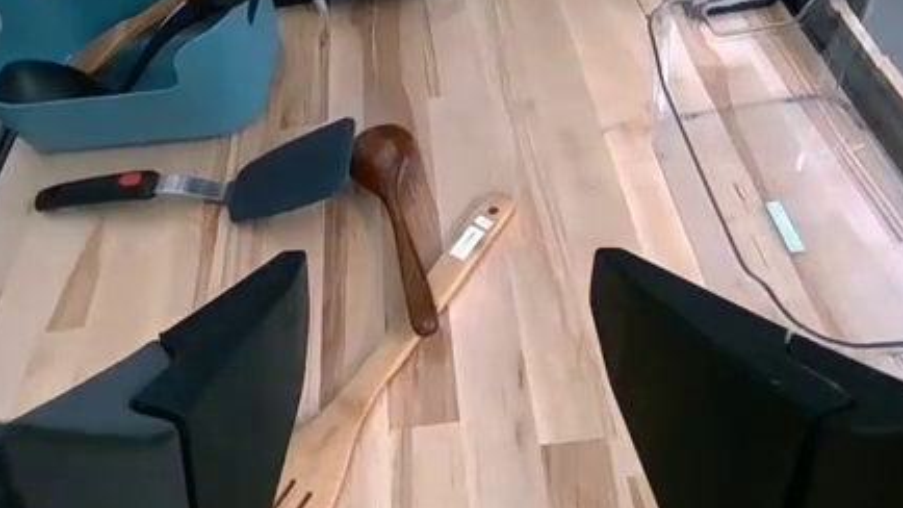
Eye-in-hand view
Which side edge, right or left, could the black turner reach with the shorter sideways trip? left
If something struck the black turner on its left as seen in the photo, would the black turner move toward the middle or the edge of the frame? the middle
